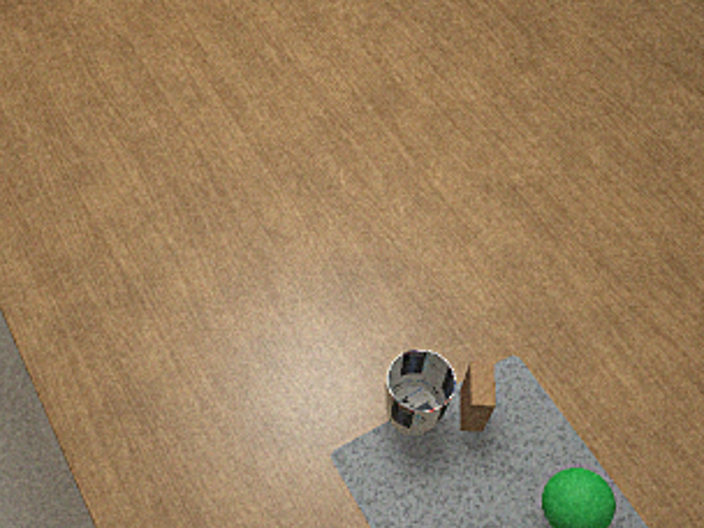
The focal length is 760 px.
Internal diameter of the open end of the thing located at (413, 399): 6.4 cm
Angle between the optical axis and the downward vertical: 33 deg
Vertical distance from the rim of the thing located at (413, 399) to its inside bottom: 7.6 cm
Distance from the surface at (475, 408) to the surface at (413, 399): 8.6 cm
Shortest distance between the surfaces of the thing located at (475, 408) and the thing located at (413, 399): 1.6 cm
